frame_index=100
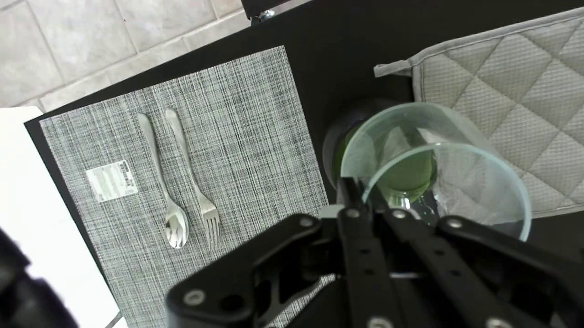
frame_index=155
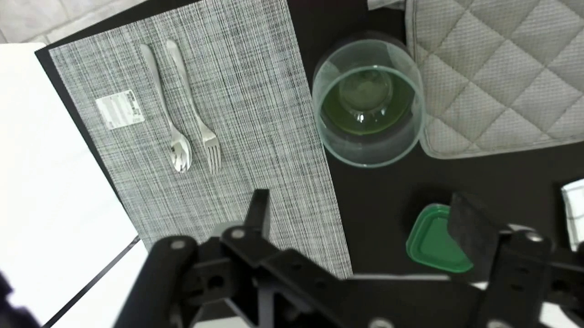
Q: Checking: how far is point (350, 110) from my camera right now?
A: 336 mm
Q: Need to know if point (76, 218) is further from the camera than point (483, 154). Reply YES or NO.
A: YES
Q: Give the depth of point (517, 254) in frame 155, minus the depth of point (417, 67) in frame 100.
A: -252 mm
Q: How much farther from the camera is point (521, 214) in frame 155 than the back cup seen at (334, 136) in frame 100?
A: 137 mm
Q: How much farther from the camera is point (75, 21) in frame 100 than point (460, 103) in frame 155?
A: 745 mm
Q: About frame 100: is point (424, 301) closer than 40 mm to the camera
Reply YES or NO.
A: NO
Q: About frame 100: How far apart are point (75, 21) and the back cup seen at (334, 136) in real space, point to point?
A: 1231 mm
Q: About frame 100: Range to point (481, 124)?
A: 355 mm
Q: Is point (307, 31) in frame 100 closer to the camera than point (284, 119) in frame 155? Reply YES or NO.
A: YES
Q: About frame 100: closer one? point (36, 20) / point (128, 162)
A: point (128, 162)
